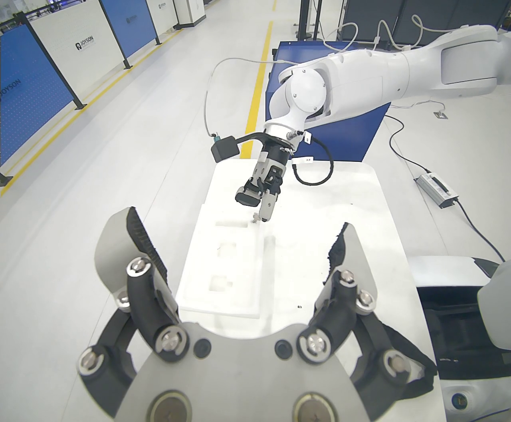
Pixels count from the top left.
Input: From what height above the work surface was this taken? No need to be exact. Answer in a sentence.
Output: The lens's height over the work surface is 50 cm.
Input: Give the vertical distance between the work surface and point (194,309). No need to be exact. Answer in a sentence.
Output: Point (194,309) is 4 cm above the work surface.
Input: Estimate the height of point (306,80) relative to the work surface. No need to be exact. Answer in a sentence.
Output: Point (306,80) is 37 cm above the work surface.
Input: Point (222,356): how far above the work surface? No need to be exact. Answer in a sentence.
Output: Point (222,356) is 43 cm above the work surface.
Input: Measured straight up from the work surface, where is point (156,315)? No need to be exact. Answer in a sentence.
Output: Measured up from the work surface, point (156,315) is at 42 cm.
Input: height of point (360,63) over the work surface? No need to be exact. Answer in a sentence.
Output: Relative to the work surface, the height of point (360,63) is 39 cm.
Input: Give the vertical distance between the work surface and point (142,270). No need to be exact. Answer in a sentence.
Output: Point (142,270) is 42 cm above the work surface.
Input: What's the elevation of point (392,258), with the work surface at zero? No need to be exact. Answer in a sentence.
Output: Measured up from the work surface, point (392,258) is at 0 cm.
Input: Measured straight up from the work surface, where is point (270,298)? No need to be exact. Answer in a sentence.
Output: Measured up from the work surface, point (270,298) is at 0 cm.
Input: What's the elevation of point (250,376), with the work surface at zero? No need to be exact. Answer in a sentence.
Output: Measured up from the work surface, point (250,376) is at 43 cm.
